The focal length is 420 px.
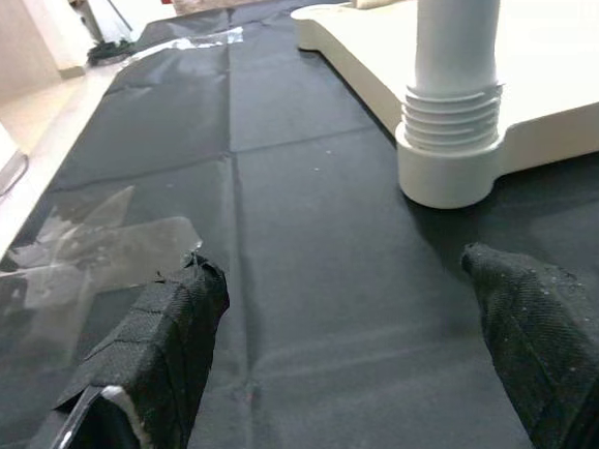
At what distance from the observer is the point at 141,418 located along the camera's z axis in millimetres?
64

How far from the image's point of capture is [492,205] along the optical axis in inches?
9.24

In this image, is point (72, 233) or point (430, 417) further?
point (72, 233)

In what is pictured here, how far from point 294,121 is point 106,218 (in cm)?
16.9

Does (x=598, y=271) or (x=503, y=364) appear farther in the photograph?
(x=598, y=271)

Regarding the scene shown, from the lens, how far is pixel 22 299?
237mm

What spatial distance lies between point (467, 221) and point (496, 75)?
0.076 m

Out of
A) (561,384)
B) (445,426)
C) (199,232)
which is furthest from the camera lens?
(199,232)

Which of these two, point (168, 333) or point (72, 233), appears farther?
point (72, 233)

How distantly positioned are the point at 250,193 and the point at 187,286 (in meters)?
0.203

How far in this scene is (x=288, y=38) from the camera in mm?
555

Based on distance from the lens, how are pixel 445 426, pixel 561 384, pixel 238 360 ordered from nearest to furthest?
pixel 561 384
pixel 445 426
pixel 238 360

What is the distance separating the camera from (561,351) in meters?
0.065

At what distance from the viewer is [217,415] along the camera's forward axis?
0.540 ft

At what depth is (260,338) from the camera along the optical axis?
0.626 ft

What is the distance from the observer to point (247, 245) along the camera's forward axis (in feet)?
0.801

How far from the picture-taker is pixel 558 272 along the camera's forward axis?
7.6 centimetres

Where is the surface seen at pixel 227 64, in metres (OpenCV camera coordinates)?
(-0.086, -0.191, 0.510)

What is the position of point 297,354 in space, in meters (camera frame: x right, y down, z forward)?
(-0.001, 0.056, 0.181)

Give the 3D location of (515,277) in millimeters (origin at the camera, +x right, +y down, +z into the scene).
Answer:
(42, 10, 80)

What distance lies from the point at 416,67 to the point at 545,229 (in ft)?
0.350

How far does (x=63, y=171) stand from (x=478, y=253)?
0.358 meters

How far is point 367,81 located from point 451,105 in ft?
0.499
